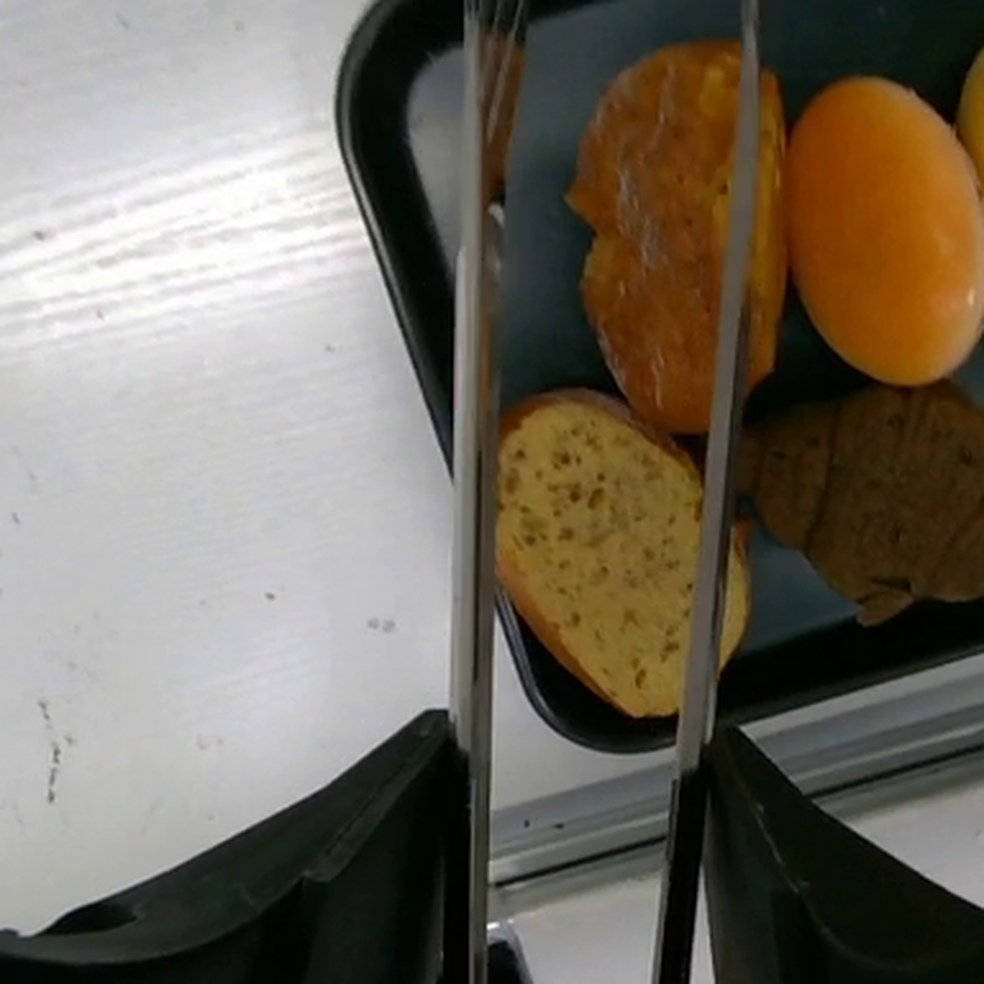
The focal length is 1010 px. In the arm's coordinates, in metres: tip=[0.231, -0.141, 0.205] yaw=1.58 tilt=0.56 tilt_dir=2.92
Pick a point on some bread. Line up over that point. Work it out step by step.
Bread: at (598, 493)
Going straight down, the gripper lands at: (526, 511)
Gap right in the picture ~ 0.022 m
Gap up in the picture ~ 0.003 m
Picture right, in the arm's axes = (cos(yaw), sin(yaw)) = (cos(1.58), sin(1.58)) = (-0.009, 1.000)
Picture up, in the arm's axes = (-sin(yaw), cos(yaw)) = (-1.000, -0.009)
Move = gap right * picture right + gap up * picture up = 0.022 * (-0.009, 1.000) + 0.003 * (-1.000, -0.009) = (-0.003, 0.022) m
Target = tip + move = (0.231, -0.141) + (-0.003, 0.022) = (0.228, -0.119) m
Distance to move = sqrt((-0.003)**2 + 0.022**2) = 0.022 m
Lined up already (within 0.02 m)? 0.022 >= 0.02, so no
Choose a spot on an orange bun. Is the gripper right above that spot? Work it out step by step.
Orange bun: at (887, 216)
Going straight down, the gripper lands at: (526, 511)
Gap right in the picture ~ 0.099 m
Gap up in the picture ~ 0.079 m
Picture right, in the arm's axes = (cos(yaw), sin(yaw)) = (cos(1.58), sin(1.58)) = (-0.009, 1.000)
Picture up, in the arm's axes = (-sin(yaw), cos(yaw)) = (-1.000, -0.009)
Move = gap right * picture right + gap up * picture up = 0.099 * (-0.009, 1.000) + 0.079 * (-1.000, -0.009) = (-0.080, 0.098) m
Target = tip + move = (0.231, -0.141) + (-0.080, 0.098) = (0.151, -0.043) m
Distance to move = sqrt((-0.080)**2 + 0.098**2) = 0.127 m
Lined up (within 0.02 m)? 0.127 >= 0.02, so no
